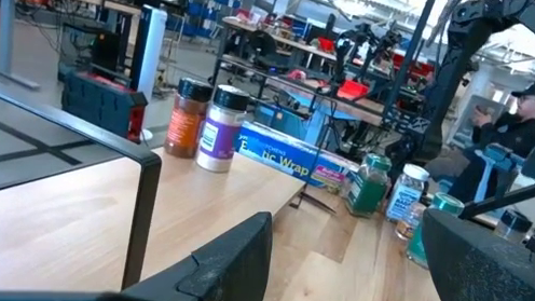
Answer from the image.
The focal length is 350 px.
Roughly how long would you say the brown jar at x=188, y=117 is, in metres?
0.106
